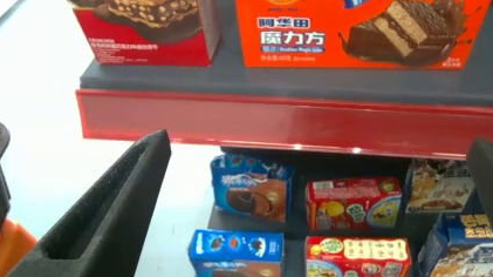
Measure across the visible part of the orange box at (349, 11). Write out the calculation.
Actual span ≈ 15.6 cm
Opposite edges: (237, 11), (486, 11)
Apparent span = 486 - 237 = 249 px
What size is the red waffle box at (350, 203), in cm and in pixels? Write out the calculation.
Actual span ≈ 13.3 cm
Opposite edges: (307, 205), (400, 201)
Apparent span = sqrt((400 - 307)^2 + (205 - 201)^2) = 93 px
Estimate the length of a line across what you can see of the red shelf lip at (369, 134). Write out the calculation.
Actual span ≈ 3.7 cm
Opposite edges: (368, 153), (371, 101)
Apparent span = sqrt((371 - 368)^2 + (153 - 101)^2) = 52 px
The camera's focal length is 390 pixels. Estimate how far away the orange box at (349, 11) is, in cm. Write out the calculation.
Depth = focal length * actual span / apparent span = 390 * 15.6 / 249 = 24.4 cm
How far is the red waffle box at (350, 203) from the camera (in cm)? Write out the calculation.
Depth = focal length * actual span / apparent span = 390 * 13.3 / 93 = 55.8 cm
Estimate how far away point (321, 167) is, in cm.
59.0
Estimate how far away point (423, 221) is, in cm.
60.3
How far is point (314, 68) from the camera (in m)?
0.276
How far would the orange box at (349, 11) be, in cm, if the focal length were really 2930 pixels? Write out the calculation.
Depth = focal length * actual span / apparent span = 2930 * 15.6 / 249 = 183.6 cm
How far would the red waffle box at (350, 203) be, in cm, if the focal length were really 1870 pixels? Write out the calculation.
Depth = focal length * actual span / apparent span = 1870 * 13.3 / 93 = 267.4 cm
